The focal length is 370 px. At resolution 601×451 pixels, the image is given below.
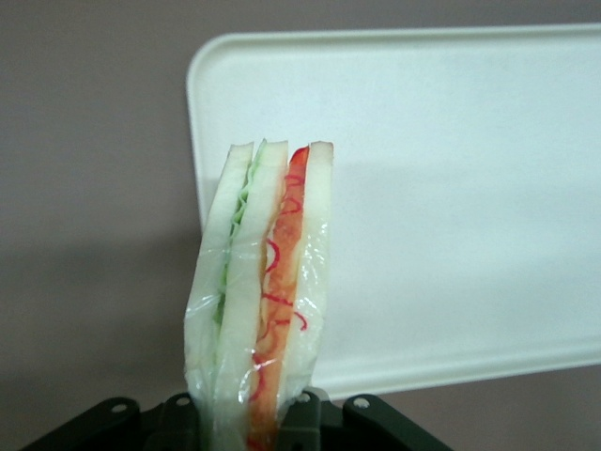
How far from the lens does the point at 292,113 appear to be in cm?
26.2

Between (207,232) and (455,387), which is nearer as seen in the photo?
(207,232)

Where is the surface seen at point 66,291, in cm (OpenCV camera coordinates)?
(-17.1, 4.4, 26.1)

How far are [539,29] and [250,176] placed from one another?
0.270 meters

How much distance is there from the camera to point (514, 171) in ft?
0.939

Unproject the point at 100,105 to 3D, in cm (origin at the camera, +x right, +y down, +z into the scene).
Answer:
(-14.0, -8.6, 24.9)

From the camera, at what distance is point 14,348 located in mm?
261

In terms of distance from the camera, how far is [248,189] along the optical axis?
5.46 inches

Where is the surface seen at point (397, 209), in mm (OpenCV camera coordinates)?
(72, -16, 278)

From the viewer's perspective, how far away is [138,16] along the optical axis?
0.246 meters

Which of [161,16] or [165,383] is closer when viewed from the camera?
[161,16]

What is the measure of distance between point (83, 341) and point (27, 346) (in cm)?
3.8

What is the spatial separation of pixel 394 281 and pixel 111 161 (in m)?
0.226

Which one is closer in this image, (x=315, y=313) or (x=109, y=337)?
(x=315, y=313)

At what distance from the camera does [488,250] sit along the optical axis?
0.955 feet

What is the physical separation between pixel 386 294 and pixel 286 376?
0.190 metres

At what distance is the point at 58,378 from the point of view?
0.267 m

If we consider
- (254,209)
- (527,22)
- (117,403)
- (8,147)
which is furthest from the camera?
(527,22)

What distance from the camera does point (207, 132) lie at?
25.7 centimetres

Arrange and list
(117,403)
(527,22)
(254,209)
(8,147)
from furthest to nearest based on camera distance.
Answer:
1. (527,22)
2. (8,147)
3. (254,209)
4. (117,403)

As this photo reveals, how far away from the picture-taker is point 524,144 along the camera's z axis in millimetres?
285

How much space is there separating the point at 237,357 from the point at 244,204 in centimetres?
5.4

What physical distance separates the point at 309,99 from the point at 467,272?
0.598ft
